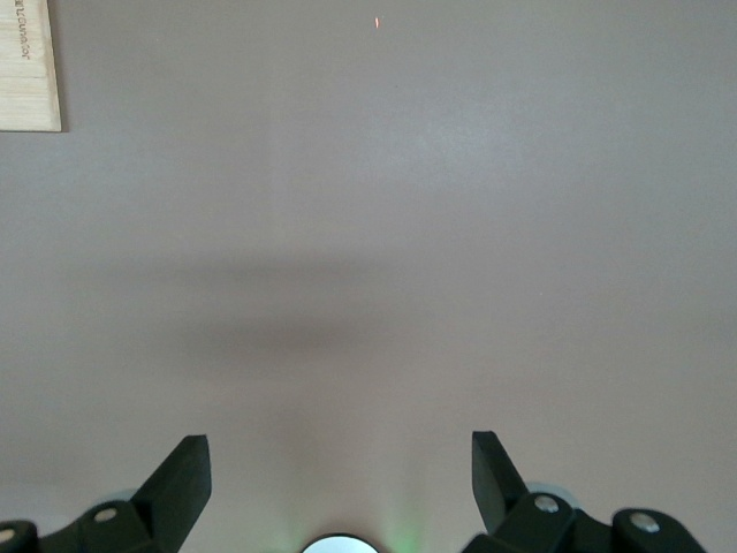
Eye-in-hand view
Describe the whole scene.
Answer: A mostly empty, plain grey surface fills the view, with the corner of a pale wooden object bearing some lettering at the upper left. Two black gripper fingers reach in from the bottom corners, with a bright round shape and a faint green glow between them. A tiny reddish speck is visible near the top.
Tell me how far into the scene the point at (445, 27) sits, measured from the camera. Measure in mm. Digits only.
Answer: 558
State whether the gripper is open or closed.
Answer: It is open.
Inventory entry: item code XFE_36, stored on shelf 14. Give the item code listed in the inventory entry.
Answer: The item code is XFE_36.
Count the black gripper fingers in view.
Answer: Two
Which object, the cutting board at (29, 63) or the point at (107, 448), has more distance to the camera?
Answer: point at (107, 448)
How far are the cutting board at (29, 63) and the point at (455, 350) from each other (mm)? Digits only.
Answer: 682
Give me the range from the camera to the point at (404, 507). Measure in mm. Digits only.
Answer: 685
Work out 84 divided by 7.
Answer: 12
